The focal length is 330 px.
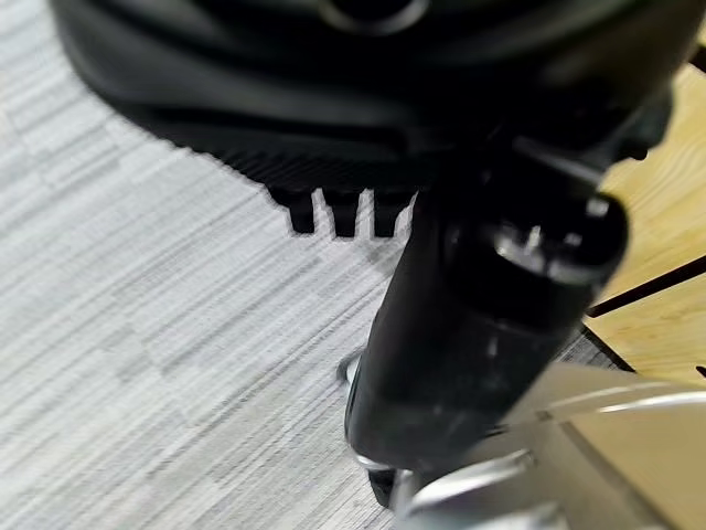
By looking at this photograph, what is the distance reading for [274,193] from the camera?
4.38 inches

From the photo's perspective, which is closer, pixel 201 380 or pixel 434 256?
pixel 434 256

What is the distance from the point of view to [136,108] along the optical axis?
0.053 metres

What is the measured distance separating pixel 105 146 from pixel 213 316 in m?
0.540

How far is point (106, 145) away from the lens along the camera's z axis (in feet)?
2.675

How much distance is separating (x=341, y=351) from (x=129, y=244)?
0.512m

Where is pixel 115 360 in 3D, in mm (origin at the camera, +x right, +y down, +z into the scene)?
(-483, 152, 635)

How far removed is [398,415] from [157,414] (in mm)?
680

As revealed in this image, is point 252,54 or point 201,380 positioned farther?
point 201,380

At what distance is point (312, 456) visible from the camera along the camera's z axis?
1.923 feet

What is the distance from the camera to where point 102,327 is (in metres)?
0.656

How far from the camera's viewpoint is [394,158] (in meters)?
0.060

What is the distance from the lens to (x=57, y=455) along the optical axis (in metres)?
0.581

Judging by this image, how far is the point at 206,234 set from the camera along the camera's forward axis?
727mm

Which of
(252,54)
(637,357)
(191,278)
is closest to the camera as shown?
(252,54)

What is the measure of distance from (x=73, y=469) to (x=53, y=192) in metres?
0.601

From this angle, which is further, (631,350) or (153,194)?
(153,194)

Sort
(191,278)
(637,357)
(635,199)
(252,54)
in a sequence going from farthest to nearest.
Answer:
(191,278) → (637,357) → (635,199) → (252,54)

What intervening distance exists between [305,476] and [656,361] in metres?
0.589

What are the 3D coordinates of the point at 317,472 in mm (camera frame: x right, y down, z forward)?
(-93, 329, 579)

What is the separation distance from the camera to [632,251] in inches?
16.36

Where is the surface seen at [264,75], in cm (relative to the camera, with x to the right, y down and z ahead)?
(-1.5, -2.9, 4.8)

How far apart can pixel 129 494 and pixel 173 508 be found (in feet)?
0.265
